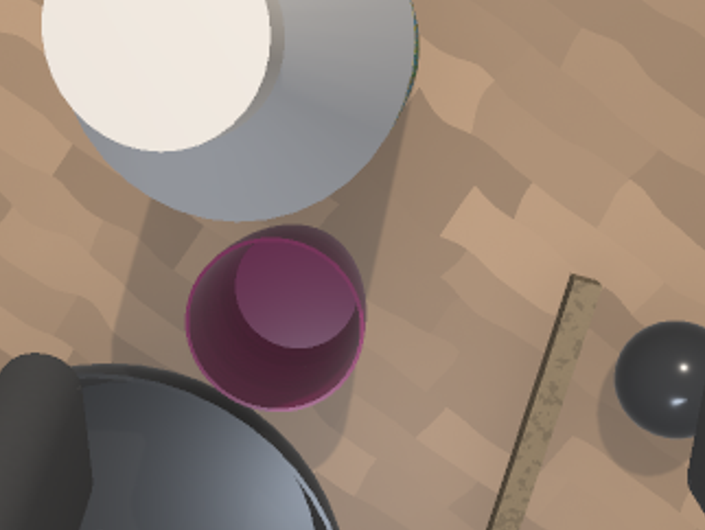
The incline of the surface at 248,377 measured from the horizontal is 87°.
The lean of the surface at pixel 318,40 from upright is 30°.
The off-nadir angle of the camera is 12°.
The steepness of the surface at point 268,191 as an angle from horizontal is 60°.
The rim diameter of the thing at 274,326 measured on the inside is 0.05 metres.
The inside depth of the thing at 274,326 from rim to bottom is 0.05 metres.
